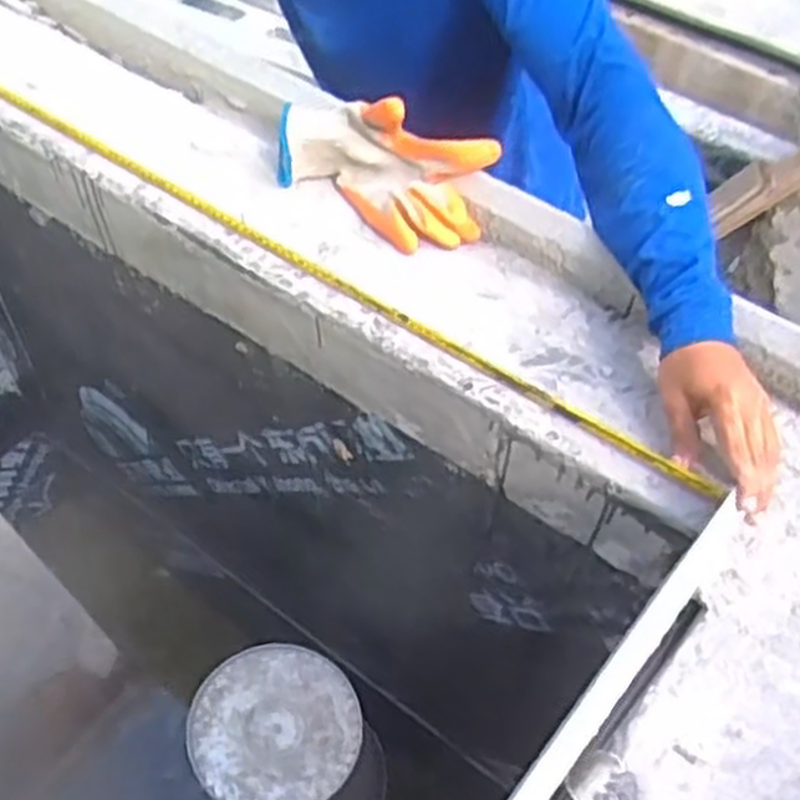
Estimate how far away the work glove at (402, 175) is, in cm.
92.3
